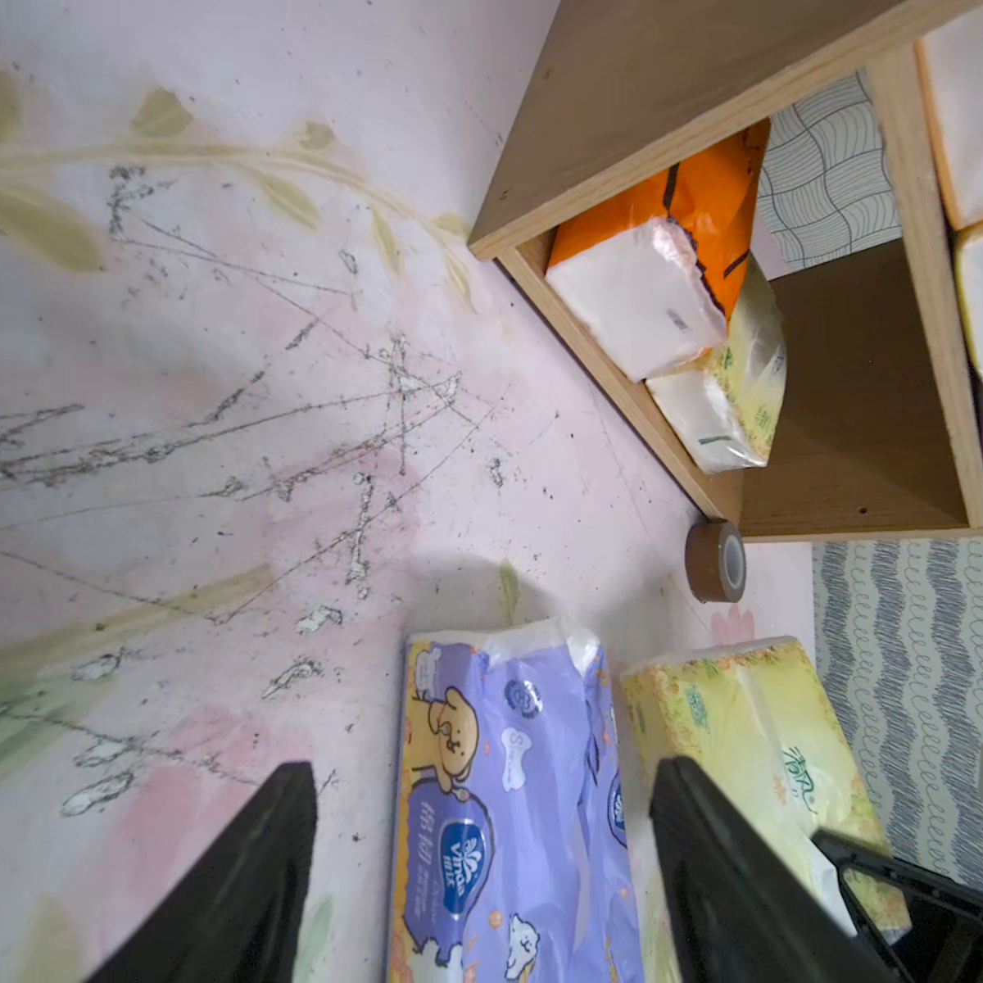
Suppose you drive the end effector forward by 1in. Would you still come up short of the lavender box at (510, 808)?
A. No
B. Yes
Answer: B.
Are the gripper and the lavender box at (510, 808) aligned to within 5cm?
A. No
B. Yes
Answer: A.
